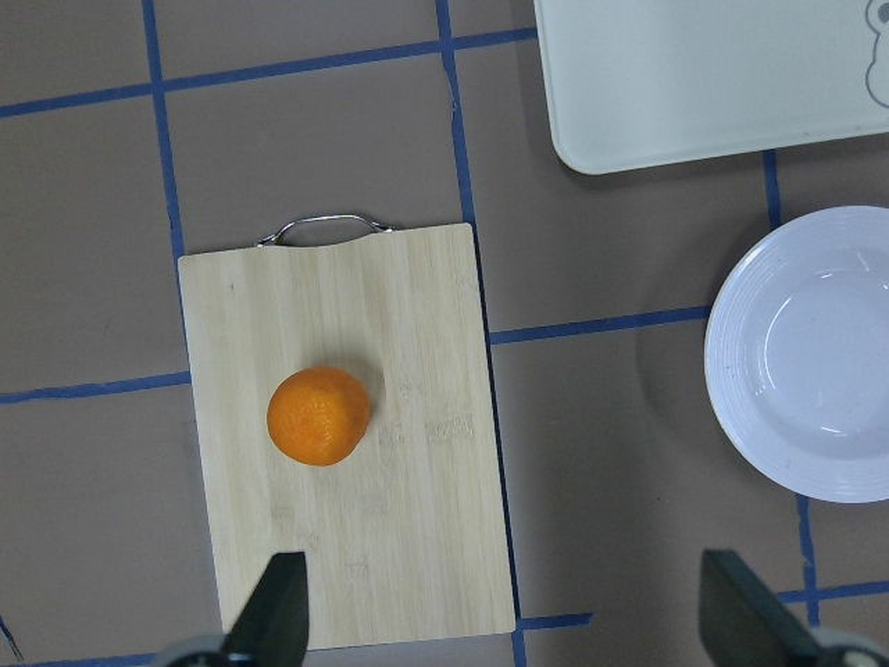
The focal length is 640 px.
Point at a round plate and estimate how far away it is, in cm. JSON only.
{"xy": [798, 330], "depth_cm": 50.5}
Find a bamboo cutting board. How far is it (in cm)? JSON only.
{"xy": [399, 531], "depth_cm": 52.7}
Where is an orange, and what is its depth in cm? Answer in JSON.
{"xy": [320, 409], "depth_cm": 45.3}
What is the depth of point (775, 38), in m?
0.501
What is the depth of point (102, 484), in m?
0.547
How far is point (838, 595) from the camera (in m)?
0.522
